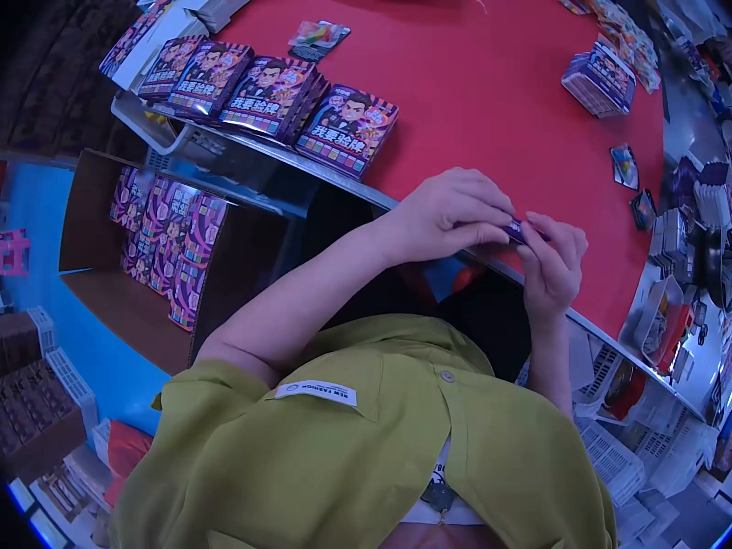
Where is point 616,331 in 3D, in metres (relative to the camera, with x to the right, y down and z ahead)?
(0.441, 0.103, 0.342)

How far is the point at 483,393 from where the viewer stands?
20.0 centimetres

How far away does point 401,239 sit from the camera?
23.8 cm

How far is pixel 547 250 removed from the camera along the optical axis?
222 mm

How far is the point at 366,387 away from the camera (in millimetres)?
186

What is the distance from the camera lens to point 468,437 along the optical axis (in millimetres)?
172

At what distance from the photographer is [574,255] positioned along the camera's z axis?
217 mm

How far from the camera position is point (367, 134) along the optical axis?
0.287 meters

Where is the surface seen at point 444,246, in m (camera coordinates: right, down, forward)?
(0.066, -0.023, 0.230)

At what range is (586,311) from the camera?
1.153 ft

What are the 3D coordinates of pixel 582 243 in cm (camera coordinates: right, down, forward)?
(21.8, -3.2, 22.2)

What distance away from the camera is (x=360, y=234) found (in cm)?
26.7
